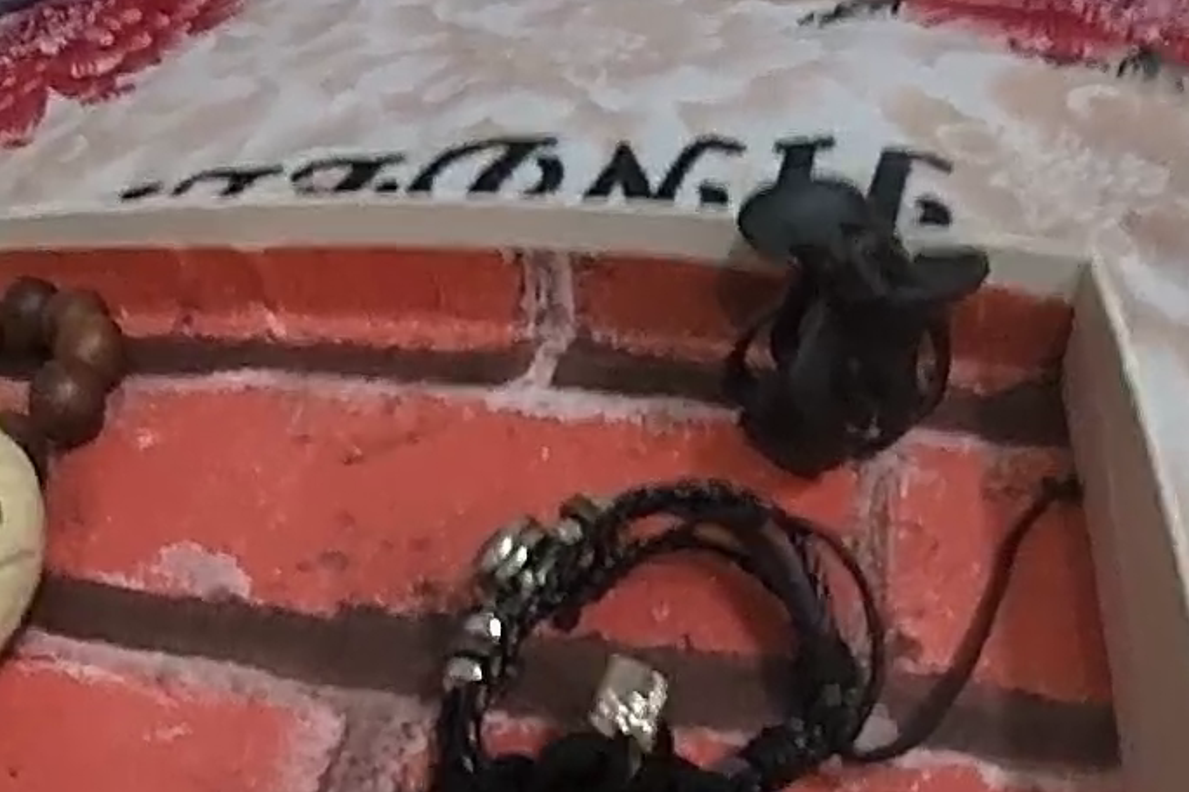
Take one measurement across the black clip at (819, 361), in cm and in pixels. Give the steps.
Actual span ≈ 5.3 cm
Edges: (780, 466), (877, 207)
Span in pixels = √((877 − 780)² + (466 − 207)²) = 277 px
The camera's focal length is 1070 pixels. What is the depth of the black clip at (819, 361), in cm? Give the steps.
Depth = focal length × actual span ÷ span in pixels = 1070 × 5.3 ÷ 277 = 20.5 cm
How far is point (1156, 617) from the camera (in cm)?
15.7
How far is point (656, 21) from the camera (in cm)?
39.7
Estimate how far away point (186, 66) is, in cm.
39.9
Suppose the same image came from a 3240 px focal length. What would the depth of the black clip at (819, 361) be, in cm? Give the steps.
Depth = focal length × actual span ÷ span in pixels = 3240 × 5.3 ÷ 277 = 62.0 cm
